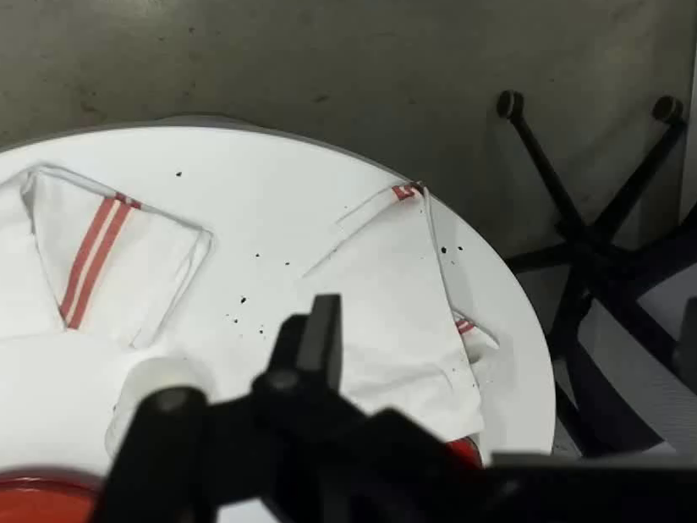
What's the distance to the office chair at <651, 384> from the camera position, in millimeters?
It's about 832 millimeters away.

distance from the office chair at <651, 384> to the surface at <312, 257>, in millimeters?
I get 525 millimeters.

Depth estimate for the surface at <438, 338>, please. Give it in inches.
Estimated at 26.2 inches.

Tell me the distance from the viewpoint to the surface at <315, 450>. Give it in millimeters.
Looks like 99 millimeters.

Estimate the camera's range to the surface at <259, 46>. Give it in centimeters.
About 124.1 centimeters from the camera.

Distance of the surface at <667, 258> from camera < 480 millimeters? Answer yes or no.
No.

